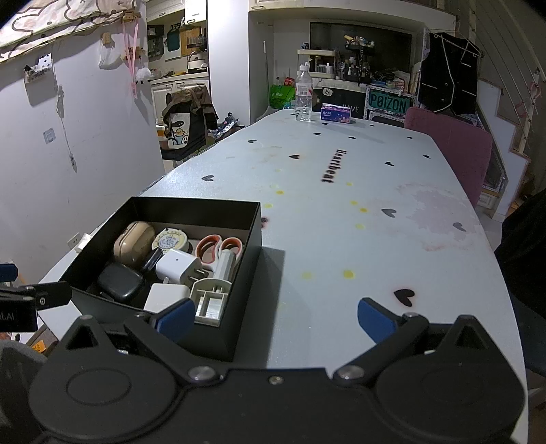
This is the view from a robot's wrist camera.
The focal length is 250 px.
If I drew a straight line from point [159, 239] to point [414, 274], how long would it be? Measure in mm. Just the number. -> 352
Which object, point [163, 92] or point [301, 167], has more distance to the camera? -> point [163, 92]
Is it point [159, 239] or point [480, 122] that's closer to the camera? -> point [159, 239]
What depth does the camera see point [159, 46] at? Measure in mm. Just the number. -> 2310
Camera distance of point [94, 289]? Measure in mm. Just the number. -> 247
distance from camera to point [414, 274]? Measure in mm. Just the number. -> 308
